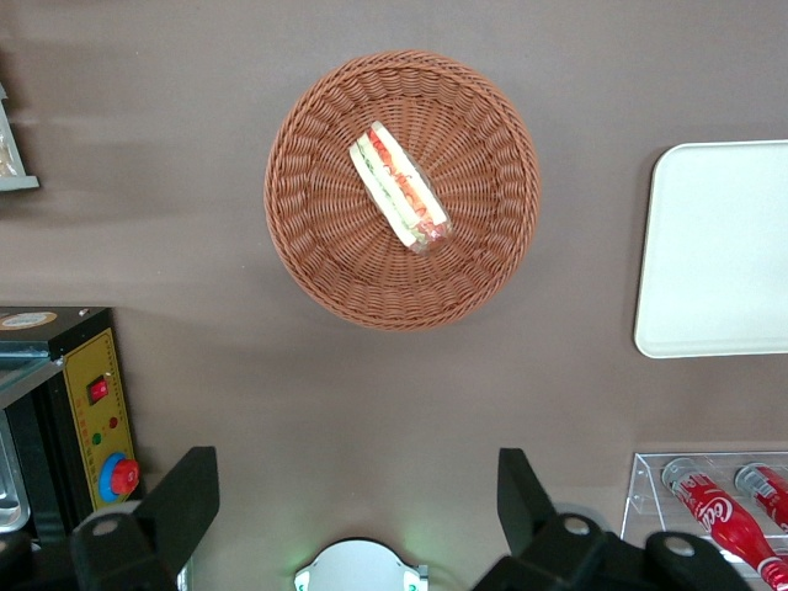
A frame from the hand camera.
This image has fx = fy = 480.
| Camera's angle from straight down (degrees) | 16° |
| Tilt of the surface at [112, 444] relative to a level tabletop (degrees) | 90° |
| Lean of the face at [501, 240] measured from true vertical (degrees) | 29° |
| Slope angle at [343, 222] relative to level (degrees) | 2° |
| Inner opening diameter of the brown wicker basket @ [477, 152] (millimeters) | 272 millimeters |
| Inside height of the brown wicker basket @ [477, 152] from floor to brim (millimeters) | 47 millimeters |
